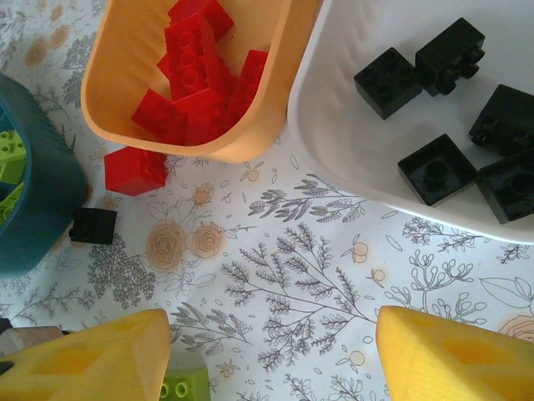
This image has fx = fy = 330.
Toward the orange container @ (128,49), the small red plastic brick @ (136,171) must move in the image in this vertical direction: up.
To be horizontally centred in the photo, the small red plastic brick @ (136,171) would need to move right.
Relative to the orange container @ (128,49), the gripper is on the right.
